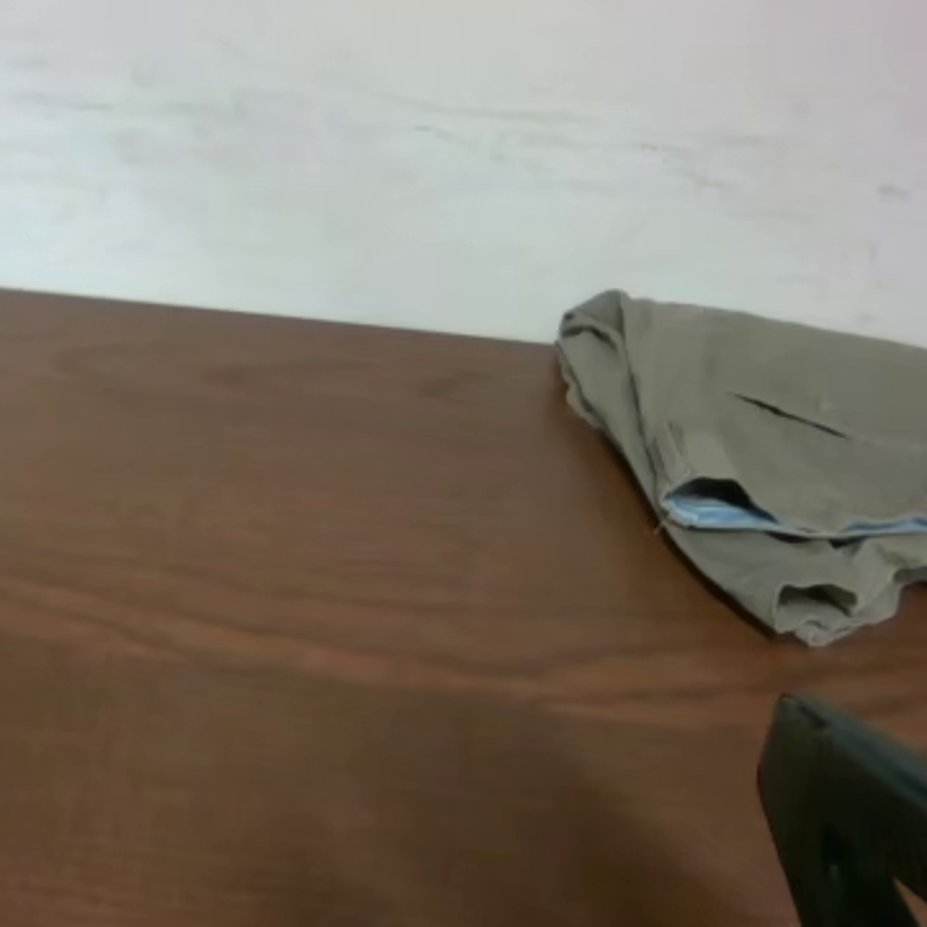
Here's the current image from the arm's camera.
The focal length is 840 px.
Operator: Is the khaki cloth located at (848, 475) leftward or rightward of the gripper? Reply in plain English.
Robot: With the gripper as reference, the khaki cloth located at (848, 475) sits to the right.
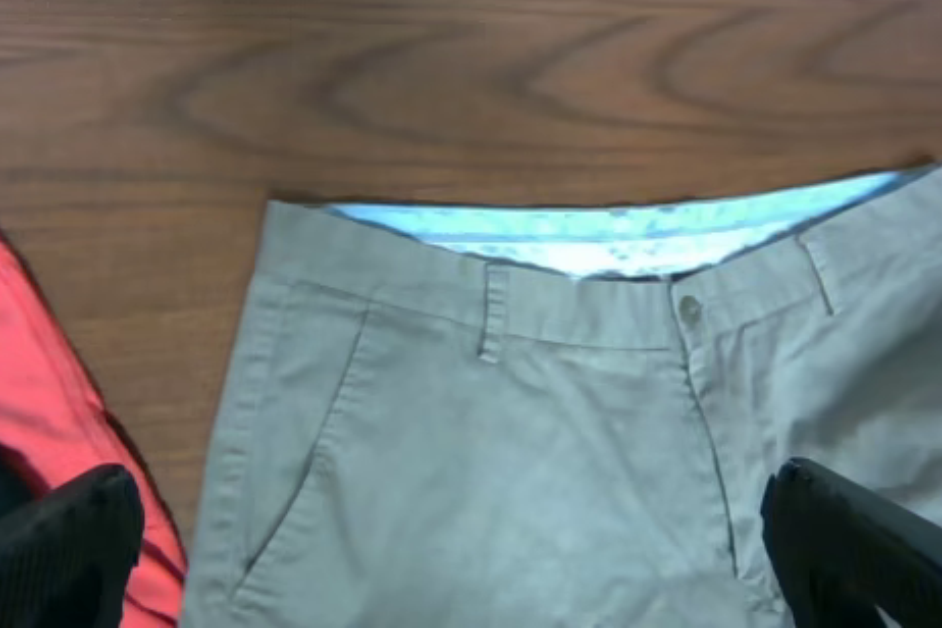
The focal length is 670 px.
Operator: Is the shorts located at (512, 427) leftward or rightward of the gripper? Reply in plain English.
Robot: With the gripper as reference, the shorts located at (512, 427) sits to the right.
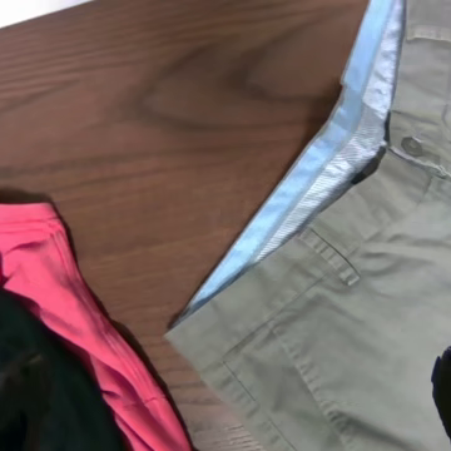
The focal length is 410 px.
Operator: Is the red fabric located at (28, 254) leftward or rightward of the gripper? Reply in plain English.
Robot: With the gripper as reference, the red fabric located at (28, 254) sits to the left.
